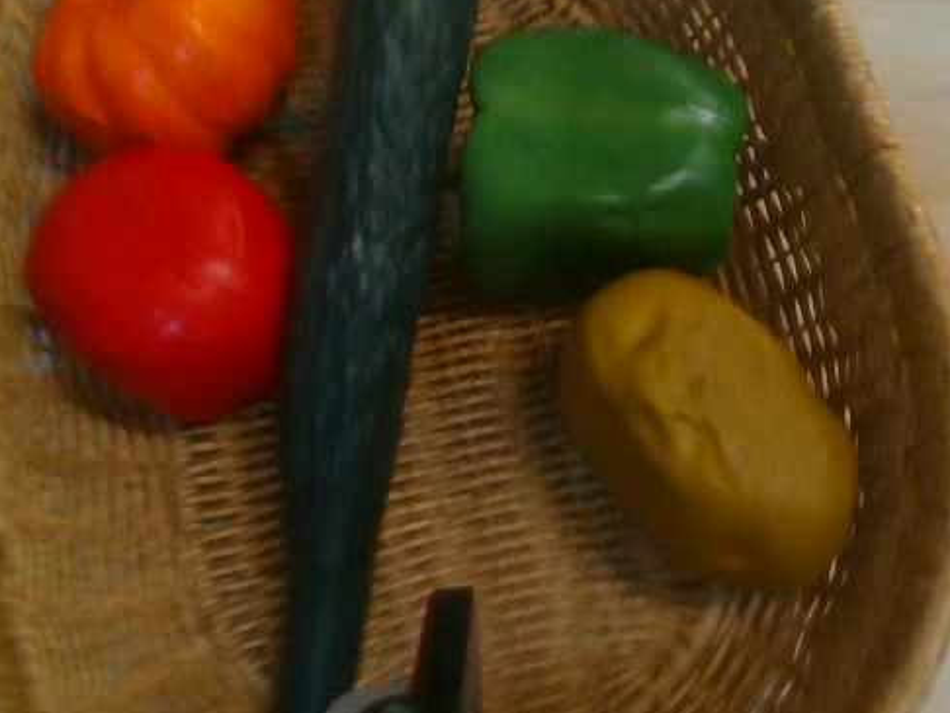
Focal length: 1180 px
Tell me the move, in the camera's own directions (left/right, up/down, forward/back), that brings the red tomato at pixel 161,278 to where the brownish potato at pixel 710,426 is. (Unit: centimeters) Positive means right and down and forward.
[+14.4, +4.0, -2.5]
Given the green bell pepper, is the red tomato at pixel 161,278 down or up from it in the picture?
down
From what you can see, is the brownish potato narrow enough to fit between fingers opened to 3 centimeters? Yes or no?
no
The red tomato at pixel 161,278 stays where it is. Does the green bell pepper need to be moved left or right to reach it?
left
